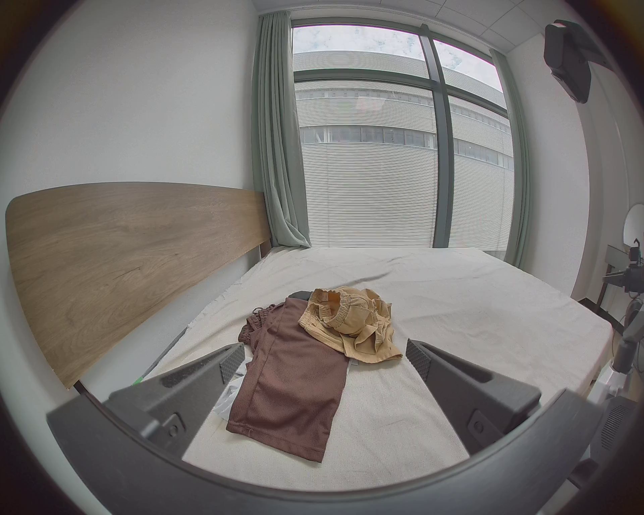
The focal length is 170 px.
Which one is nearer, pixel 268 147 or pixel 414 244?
pixel 268 147

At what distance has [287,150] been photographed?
120.5 cm

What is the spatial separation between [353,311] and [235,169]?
1.11 meters

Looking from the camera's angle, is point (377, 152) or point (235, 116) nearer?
point (235, 116)

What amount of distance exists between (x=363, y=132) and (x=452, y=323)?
155.2 cm

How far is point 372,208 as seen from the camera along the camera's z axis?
4.855 ft

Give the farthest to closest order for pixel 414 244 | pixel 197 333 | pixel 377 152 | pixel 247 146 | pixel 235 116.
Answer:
1. pixel 414 244
2. pixel 377 152
3. pixel 247 146
4. pixel 235 116
5. pixel 197 333

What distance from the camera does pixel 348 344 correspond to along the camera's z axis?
419 mm

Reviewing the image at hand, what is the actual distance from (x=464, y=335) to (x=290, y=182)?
1.40m

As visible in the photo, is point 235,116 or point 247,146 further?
point 247,146

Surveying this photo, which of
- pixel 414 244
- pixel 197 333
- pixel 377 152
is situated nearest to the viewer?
pixel 197 333

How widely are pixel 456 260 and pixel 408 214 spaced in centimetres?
62.1

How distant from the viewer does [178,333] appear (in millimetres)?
482

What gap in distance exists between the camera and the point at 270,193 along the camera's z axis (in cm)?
127.8

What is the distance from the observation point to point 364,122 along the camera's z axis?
126.7 cm

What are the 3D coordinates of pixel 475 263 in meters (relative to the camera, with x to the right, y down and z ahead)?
(1.095, 0.039, 0.987)

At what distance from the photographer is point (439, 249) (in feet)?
4.47

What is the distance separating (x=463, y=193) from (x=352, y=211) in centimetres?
112.2

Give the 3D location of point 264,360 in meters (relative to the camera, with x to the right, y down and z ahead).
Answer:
(-0.125, 0.224, 0.336)

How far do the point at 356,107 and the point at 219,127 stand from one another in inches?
45.88

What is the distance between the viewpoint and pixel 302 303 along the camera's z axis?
0.56 metres

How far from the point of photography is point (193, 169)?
62.0 centimetres

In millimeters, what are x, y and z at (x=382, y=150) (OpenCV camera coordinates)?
(543, -952, 1335)
